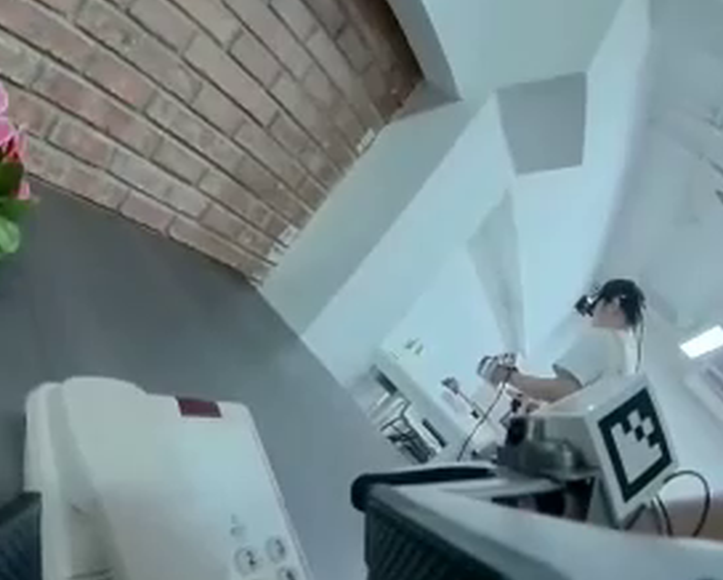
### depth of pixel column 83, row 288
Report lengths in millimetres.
347 mm.

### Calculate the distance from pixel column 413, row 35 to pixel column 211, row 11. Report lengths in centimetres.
44.3 cm.

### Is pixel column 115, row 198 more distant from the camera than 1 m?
No.

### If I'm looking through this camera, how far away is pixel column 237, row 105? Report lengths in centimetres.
68.8 cm.

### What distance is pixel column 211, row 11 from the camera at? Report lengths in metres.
0.548 m.

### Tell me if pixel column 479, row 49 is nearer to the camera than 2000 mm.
Yes.

